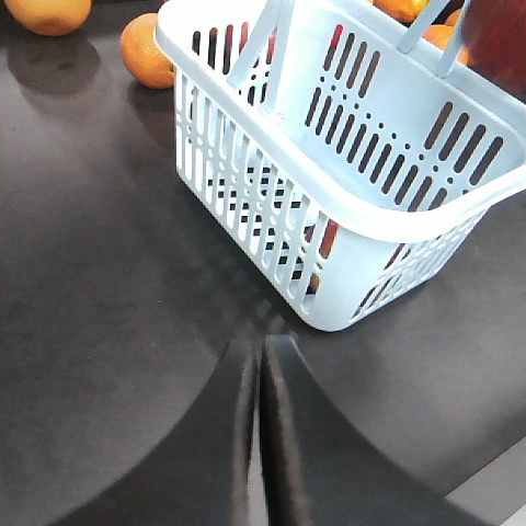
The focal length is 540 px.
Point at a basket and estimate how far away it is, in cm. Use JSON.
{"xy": [349, 152], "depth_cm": 55.6}
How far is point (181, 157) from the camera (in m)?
0.489
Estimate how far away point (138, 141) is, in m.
0.567
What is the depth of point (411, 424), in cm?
39.8
